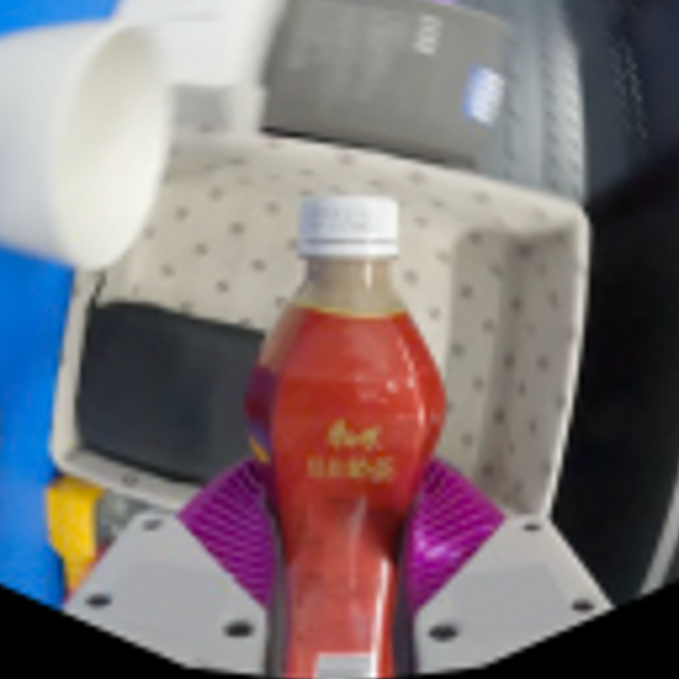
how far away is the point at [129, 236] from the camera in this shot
16.7 centimetres
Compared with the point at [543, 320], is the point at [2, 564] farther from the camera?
no
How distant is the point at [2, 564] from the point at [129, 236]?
22.7 centimetres
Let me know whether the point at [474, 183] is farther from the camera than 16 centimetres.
yes
